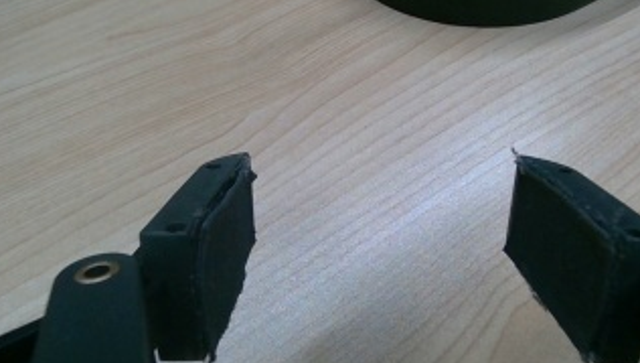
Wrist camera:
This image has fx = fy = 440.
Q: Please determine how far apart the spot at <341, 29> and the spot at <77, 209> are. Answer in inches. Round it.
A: About 5 inches.
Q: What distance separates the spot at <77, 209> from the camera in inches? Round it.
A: About 7 inches.
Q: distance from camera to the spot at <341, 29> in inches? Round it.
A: About 8 inches.
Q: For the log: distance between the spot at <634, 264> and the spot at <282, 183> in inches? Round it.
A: About 5 inches.
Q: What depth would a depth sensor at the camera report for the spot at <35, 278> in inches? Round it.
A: About 6 inches.
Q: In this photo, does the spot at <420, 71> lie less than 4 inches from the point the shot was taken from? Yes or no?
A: No.
